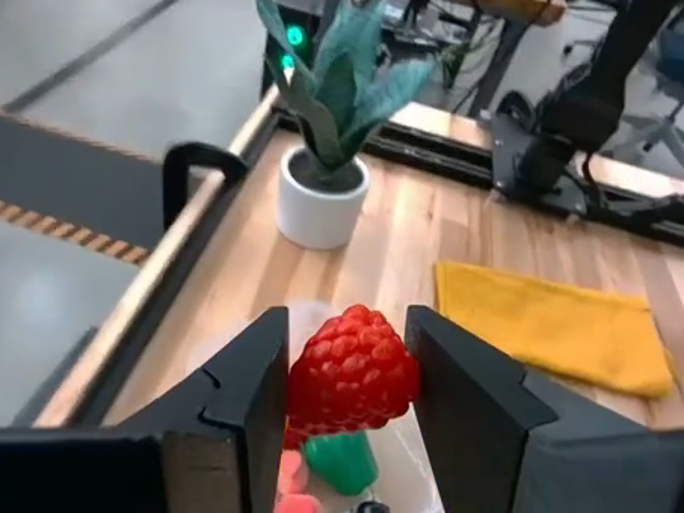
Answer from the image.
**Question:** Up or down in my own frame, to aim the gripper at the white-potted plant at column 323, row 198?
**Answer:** Down.

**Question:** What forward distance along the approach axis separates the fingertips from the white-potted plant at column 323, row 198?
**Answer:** About 15.3 inches.

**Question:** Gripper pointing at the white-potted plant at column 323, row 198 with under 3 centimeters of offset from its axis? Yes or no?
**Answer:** No.

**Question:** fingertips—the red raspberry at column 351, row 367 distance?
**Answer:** About 0.7 inches.

